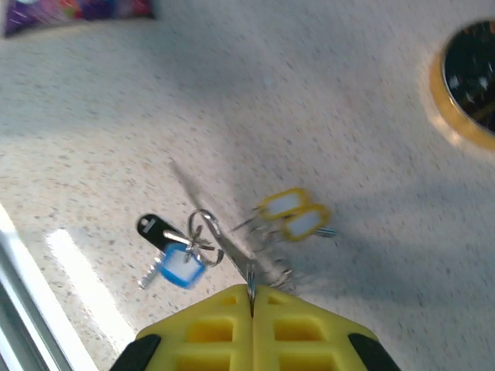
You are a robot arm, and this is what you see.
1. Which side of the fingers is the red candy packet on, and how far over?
9 in to the left.
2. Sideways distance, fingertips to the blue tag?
2 in to the left.
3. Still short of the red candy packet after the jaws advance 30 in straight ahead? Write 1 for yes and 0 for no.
0
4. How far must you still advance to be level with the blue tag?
About 5 in.
